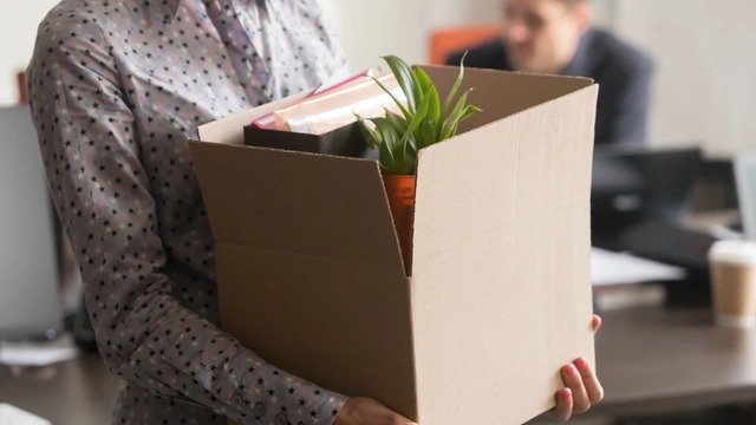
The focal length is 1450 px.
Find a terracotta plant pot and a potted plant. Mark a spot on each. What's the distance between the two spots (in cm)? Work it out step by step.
Terracotta plant pot: pixel (402, 211), depth ≈ 171.8 cm
Potted plant: pixel (412, 138), depth ≈ 176.8 cm
Gap in the image plane ≈ 9.1 cm
Depth gap = 176.8 - 171.8 = 5.0 cm
Total distance = sqrt(gap in the image plane^2 + depth gap^2) = sqrt(9.1^2 + 5.0^2) = 10.4 cm
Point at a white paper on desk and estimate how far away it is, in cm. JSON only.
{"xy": [629, 269], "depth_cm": 300.9}
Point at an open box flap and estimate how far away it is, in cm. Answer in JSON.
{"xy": [297, 203], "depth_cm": 171.7}
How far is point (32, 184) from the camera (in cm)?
244.9
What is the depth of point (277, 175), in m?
1.718
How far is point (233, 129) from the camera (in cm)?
182.5
